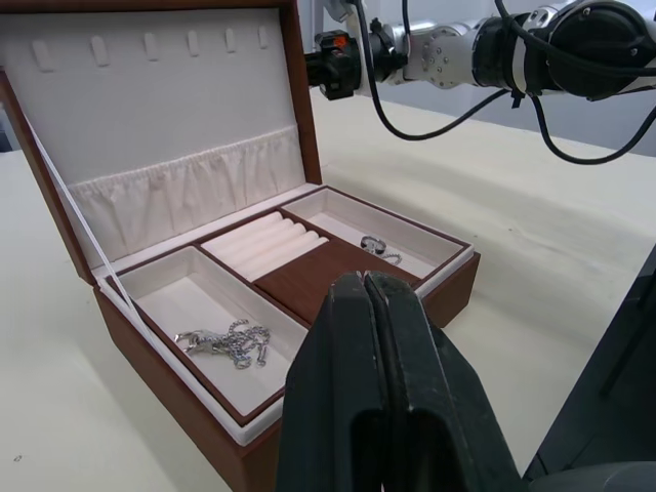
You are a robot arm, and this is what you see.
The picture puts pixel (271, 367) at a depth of 24cm.
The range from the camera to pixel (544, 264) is 39cm.
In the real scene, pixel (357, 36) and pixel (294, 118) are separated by 10cm, point to point.
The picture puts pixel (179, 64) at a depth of 30cm.
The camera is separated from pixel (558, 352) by 30cm.
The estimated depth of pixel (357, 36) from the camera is 39cm.
